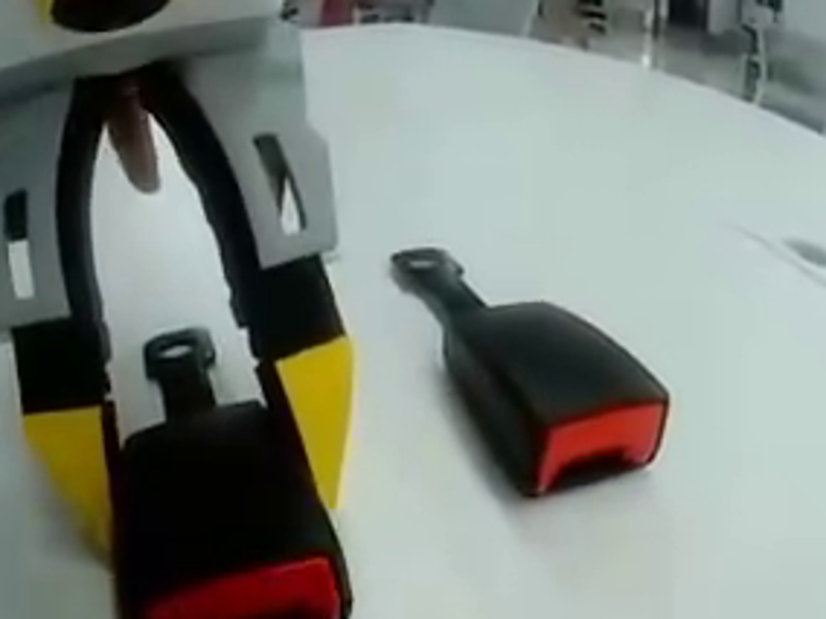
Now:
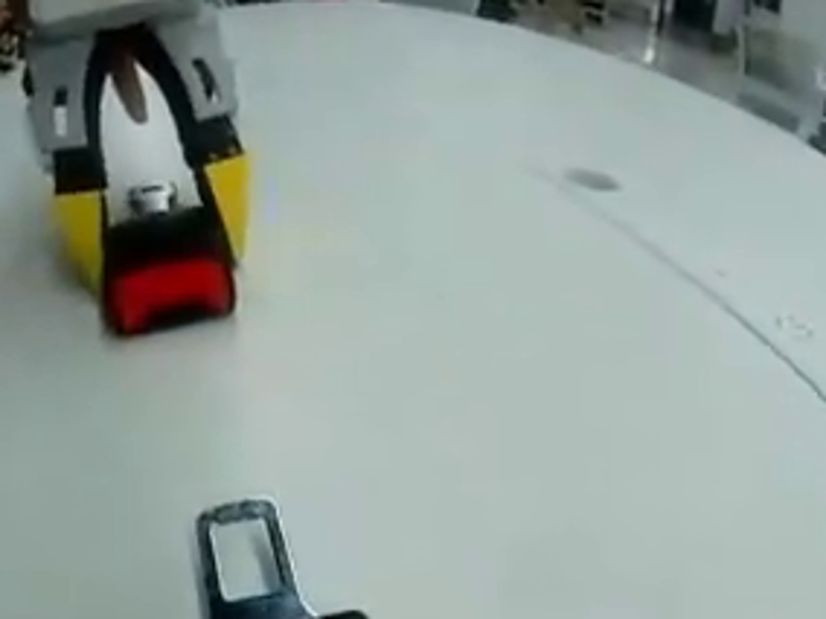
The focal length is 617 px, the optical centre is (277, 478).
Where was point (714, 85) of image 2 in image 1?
[720, 88]
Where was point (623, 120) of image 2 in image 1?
[753, 156]
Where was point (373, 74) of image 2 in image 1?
[502, 104]
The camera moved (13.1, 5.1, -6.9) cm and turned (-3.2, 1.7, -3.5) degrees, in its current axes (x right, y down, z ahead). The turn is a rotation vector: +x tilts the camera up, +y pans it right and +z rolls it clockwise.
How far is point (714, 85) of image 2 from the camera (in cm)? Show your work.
Match in image 1: (720, 88)
Lens distortion: too large to triangulate
Depth ~ 281.3 cm
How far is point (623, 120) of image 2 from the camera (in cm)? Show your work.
Match in image 1: (753, 156)
Lens distortion: too large to triangulate
Depth ~ 48.2 cm
